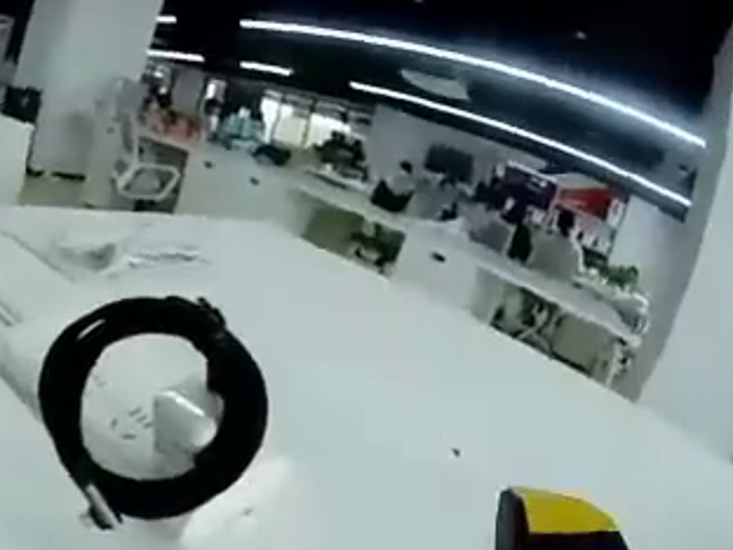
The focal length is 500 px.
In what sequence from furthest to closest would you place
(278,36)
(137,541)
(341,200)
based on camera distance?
(278,36)
(341,200)
(137,541)

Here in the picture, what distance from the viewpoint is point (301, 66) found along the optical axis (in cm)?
509.5

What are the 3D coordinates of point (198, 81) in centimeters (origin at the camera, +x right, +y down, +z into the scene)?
(-169.6, -210.7, 481.8)

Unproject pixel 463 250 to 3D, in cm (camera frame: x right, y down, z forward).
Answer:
(50.1, -12.2, 249.3)

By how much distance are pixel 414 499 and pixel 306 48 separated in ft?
17.68

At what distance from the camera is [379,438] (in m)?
0.40

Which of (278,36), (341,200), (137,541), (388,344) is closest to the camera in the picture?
(137,541)

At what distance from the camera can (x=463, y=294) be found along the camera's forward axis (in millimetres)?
2385

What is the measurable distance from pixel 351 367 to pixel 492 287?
211.1cm

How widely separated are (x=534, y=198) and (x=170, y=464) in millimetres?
5271

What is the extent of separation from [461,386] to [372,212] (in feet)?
7.21

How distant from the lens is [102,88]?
3841 millimetres

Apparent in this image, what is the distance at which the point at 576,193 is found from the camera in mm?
4977

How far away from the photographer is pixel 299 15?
15.277ft

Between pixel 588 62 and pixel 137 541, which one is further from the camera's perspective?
pixel 588 62

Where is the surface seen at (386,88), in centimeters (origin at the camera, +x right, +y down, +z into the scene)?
(30.5, -200.5, 516.9)

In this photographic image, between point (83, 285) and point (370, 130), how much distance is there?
16.235 feet

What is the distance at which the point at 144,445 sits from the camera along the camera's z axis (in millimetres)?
234

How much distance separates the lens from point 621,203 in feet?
15.85

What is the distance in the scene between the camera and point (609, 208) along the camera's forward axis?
16.007ft

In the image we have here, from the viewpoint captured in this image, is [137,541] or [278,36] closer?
[137,541]

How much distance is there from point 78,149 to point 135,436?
14.691 feet

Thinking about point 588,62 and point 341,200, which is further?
point 588,62
